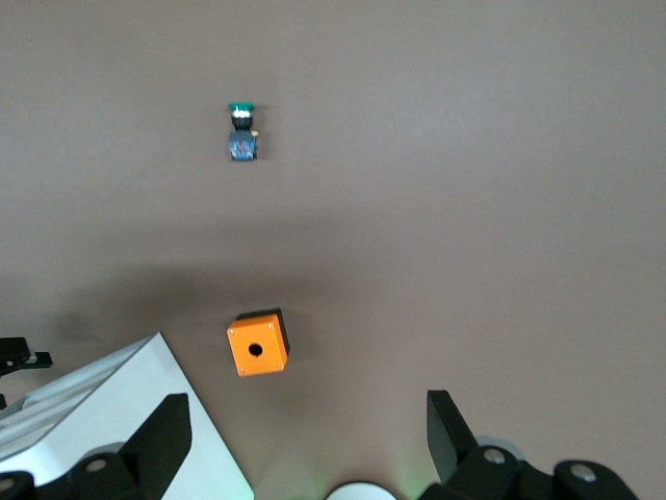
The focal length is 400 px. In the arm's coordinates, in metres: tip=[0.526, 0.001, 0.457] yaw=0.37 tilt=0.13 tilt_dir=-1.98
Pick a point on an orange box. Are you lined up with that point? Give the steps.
Orange box: pixel (257, 333)
Where the gripper would land: (352, 229)
Error right in the picture ~ -0.138 m
Error up in the picture ~ -0.147 m
Picture right, in the arm's axes = (cos(yaw), sin(yaw)) = (cos(0.37), sin(0.37)) = (0.932, 0.362)
Picture up, in the arm's axes = (-sin(yaw), cos(yaw)) = (-0.362, 0.932)
Move = error right * picture right + error up * picture up = -0.138 * (0.932, 0.362) + (-0.147) * (-0.362, 0.932) = (-0.075, -0.187) m
Goal = tip + move = (0.526, 0.001) + (-0.075, -0.187) = (0.451, -0.186) m
Distance to move = sqrt((-0.075)**2 + (-0.187)**2) = 0.201 m
Lined up (within 0.02 m)? 0.201 >= 0.02, so no
